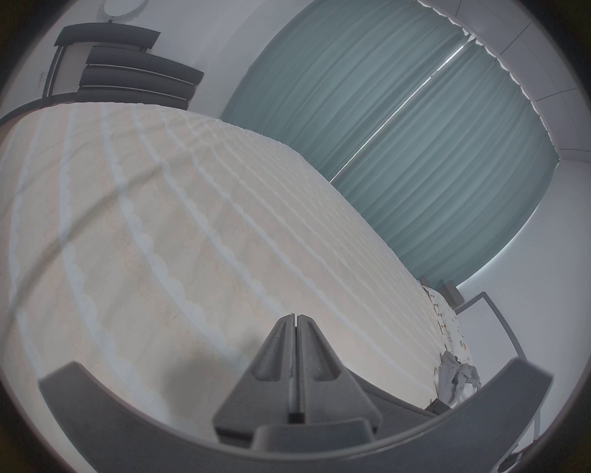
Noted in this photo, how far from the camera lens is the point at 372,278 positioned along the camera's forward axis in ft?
1.441

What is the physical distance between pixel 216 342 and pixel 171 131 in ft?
1.359

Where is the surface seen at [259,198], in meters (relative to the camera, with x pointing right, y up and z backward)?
(-0.075, 0.080, -0.324)

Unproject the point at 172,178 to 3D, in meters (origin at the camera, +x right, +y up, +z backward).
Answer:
(-0.186, 0.089, -0.197)

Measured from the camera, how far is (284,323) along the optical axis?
0.082 m

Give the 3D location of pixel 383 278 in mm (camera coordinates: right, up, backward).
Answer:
(313, -148, -513)

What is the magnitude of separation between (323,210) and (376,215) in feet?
3.424

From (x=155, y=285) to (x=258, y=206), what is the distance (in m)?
0.220

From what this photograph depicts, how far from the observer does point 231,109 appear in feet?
5.349

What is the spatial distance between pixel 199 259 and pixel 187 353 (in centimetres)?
9.6

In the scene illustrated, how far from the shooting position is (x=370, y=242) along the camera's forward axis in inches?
27.97

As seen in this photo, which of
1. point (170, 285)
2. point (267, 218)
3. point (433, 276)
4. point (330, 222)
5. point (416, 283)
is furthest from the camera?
point (433, 276)

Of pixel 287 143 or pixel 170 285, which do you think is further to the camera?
pixel 287 143

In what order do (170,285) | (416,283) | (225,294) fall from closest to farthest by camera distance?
1. (170,285)
2. (225,294)
3. (416,283)

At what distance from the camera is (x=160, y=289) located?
113 mm

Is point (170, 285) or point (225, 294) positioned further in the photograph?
point (225, 294)

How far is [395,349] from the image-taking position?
277mm

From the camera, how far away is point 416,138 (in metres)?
1.047

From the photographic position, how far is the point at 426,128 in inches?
38.51

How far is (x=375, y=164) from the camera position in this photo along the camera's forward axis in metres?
1.247

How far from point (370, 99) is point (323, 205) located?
1376 millimetres

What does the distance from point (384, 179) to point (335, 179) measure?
0.447 meters
